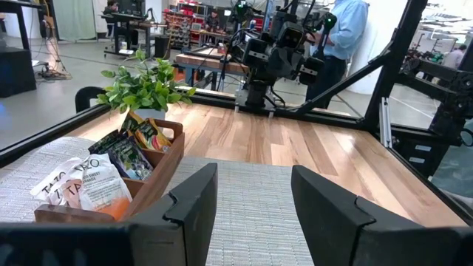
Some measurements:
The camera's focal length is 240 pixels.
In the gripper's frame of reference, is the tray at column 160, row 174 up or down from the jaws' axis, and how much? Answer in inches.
4.1 down
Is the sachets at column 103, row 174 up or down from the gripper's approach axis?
down
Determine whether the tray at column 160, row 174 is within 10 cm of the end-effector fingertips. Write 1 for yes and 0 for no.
0
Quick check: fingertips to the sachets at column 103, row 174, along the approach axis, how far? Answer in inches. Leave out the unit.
5.2
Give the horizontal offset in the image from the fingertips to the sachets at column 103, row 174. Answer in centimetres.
15.7 left
